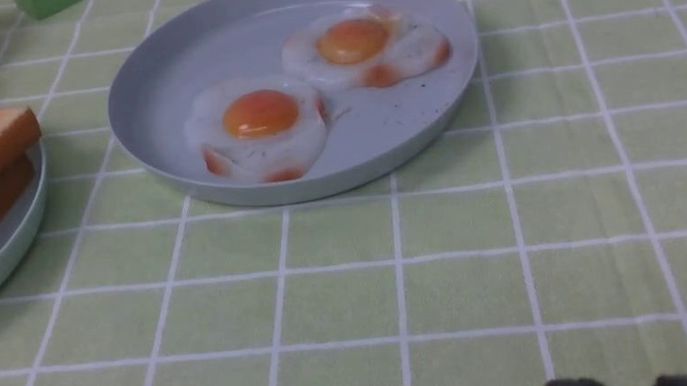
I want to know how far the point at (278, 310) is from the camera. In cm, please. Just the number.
31
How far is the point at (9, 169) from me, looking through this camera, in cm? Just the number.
38
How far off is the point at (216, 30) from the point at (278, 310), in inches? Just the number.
9
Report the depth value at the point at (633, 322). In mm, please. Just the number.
284
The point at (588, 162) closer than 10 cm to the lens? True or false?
False
